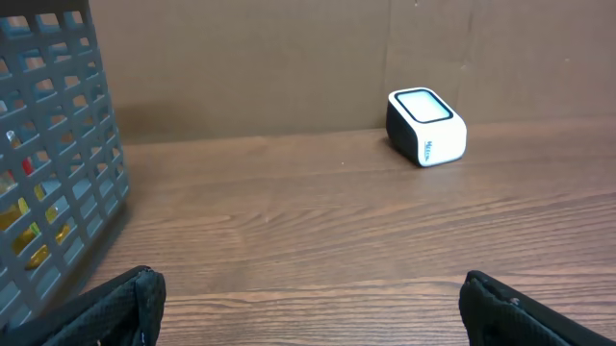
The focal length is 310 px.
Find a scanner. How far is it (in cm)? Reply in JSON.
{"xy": [426, 127], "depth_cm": 46.4}
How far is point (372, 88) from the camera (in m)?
0.59
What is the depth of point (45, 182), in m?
0.25
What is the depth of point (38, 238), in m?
0.23
